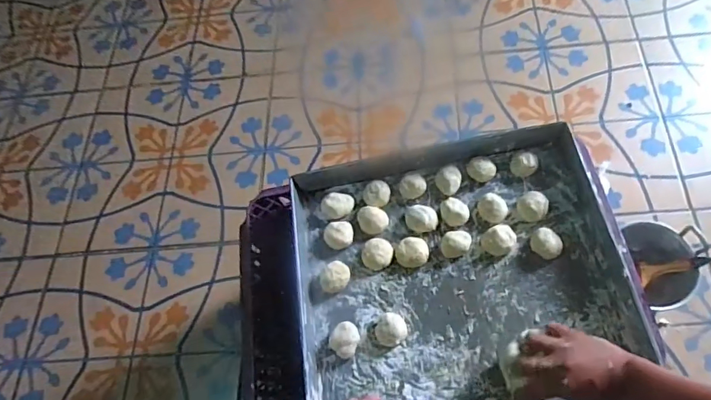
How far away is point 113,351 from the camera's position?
39.28 inches

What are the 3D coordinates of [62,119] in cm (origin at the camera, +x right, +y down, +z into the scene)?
(-76.2, -20.8, 130.4)

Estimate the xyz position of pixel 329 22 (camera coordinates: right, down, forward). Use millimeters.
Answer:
(-64, -508, 1325)

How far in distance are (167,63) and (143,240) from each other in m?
0.548

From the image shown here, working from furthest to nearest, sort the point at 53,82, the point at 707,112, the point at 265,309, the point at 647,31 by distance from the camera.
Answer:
the point at 53,82 → the point at 647,31 → the point at 707,112 → the point at 265,309

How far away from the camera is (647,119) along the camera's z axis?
0.995 meters

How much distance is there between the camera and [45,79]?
1.404 metres

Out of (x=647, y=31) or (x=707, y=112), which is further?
(x=647, y=31)

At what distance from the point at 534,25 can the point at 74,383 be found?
139.5 cm

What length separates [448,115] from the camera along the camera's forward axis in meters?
1.057

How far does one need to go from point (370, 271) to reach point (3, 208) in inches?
39.87

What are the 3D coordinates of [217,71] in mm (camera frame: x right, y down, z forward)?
(-373, -354, 1316)

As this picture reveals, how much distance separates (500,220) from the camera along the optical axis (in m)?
0.668

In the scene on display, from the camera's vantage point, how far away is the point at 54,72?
140.3 centimetres

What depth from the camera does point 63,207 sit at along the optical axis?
118.6 cm

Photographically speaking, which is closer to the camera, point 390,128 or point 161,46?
point 390,128

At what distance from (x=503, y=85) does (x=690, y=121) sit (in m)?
0.462

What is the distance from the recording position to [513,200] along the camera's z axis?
68.3 cm

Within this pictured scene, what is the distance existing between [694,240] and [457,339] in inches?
20.59

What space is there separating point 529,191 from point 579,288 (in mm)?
173

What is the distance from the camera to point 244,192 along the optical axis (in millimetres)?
1119

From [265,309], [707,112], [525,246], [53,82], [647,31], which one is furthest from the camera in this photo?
[53,82]

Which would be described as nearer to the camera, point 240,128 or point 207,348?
point 207,348
